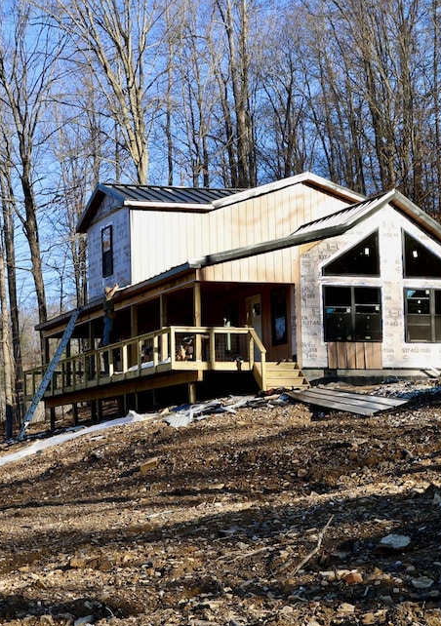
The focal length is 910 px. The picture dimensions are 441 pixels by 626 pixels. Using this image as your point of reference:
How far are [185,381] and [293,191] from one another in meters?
8.00

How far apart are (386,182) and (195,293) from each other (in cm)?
1492

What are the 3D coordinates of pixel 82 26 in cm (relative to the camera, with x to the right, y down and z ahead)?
(-480, -995, 3163)

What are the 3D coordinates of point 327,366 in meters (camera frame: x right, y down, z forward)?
(2.59, 1.29, 21.98)

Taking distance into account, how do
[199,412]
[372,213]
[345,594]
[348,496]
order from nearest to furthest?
1. [345,594]
2. [348,496]
3. [199,412]
4. [372,213]

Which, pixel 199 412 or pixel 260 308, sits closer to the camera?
pixel 199 412

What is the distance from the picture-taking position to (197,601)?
6250 millimetres

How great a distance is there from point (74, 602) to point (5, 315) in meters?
28.7

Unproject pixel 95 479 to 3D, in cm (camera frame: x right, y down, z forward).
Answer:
(-207, 275, 1495)

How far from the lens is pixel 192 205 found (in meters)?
25.5

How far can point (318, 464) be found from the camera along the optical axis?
40.0 feet

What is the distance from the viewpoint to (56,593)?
6852mm

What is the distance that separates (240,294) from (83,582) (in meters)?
18.1

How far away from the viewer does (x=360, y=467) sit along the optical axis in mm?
11640

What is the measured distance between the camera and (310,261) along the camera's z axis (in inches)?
878

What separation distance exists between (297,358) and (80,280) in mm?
20875

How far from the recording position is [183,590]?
21.4ft

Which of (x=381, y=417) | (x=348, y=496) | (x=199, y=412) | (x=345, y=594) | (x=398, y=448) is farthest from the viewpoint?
(x=199, y=412)

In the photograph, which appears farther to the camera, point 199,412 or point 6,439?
point 6,439

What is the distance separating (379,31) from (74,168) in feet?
48.1

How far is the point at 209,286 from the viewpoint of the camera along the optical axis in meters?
24.3

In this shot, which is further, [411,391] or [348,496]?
[411,391]

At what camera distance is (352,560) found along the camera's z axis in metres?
6.76
